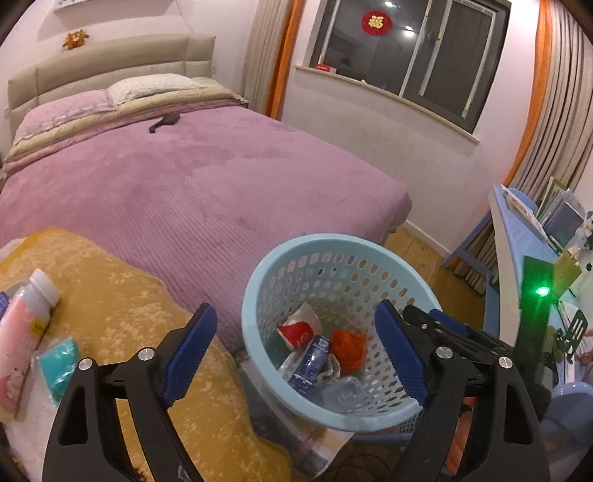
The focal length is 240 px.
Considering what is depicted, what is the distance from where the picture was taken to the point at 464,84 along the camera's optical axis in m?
1.065

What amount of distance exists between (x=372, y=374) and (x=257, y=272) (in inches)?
10.71

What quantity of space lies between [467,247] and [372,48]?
171.4 centimetres

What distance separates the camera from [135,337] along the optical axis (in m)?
0.150

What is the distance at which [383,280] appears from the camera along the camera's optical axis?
360mm

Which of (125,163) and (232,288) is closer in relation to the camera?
(232,288)

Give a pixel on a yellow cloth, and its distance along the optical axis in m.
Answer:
[123,296], 0.171 m

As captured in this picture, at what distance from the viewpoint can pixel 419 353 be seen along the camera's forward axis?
0.076 metres

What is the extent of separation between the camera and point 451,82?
1.128 metres

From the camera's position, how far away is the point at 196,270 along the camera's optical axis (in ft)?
1.469

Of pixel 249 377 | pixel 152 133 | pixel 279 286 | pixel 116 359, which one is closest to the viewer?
pixel 116 359

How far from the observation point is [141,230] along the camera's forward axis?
484mm

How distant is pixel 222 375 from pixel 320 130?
2.068 m

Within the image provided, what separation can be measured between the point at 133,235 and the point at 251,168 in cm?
47.9

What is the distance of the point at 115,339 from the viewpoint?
14.2 centimetres

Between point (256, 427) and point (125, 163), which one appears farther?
point (125, 163)

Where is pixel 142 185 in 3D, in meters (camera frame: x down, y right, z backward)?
(-0.175, -0.477, -0.613)

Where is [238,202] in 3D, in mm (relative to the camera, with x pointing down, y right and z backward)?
(-109, -161, -645)
